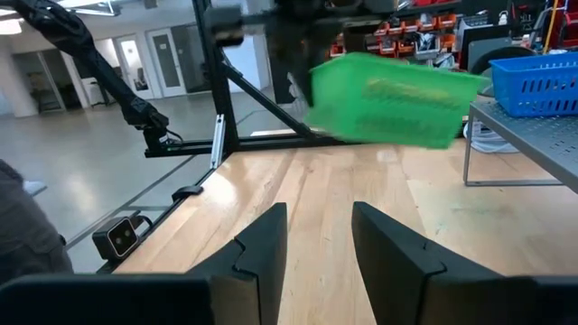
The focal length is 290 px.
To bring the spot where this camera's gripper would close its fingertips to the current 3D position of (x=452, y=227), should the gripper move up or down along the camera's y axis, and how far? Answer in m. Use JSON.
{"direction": "down", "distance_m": 0.068}

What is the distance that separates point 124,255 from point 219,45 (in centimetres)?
32.4

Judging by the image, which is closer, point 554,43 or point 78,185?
point 78,185

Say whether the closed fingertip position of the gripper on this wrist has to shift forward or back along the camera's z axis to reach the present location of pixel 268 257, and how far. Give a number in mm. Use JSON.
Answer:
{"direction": "back", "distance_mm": 43}

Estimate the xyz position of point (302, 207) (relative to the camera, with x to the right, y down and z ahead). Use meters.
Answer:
(0.019, 0.073, 0.490)

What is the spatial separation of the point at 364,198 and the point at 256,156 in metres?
0.347

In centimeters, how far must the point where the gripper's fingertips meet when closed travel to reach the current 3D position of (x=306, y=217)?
35.9

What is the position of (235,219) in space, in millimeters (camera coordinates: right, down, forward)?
(-91, 93, 481)

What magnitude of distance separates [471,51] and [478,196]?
1.941 m

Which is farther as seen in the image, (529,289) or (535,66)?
(535,66)

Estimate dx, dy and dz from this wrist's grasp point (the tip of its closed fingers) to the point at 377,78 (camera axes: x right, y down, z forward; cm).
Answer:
(4.9, -7.6, 9.0)

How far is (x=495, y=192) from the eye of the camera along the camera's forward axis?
0.452 m

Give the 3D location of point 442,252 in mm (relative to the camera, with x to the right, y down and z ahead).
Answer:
(35, 20, 67)

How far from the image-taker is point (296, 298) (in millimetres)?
315

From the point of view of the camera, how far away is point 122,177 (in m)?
2.838

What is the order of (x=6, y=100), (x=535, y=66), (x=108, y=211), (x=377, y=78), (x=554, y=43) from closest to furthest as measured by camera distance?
(x=377, y=78) < (x=535, y=66) < (x=108, y=211) < (x=554, y=43) < (x=6, y=100)

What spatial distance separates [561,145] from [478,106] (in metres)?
0.166

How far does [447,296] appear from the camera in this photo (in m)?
0.051

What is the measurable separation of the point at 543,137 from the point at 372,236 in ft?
1.015

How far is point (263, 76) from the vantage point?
4360mm

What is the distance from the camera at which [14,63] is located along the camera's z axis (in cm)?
435.2

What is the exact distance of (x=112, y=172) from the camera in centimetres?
296.6

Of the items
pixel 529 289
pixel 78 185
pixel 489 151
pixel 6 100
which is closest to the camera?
pixel 529 289

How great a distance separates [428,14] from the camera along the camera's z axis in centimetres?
197.9

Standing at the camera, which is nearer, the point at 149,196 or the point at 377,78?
the point at 377,78

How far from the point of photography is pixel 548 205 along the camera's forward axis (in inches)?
15.96

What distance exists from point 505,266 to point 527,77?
0.217m
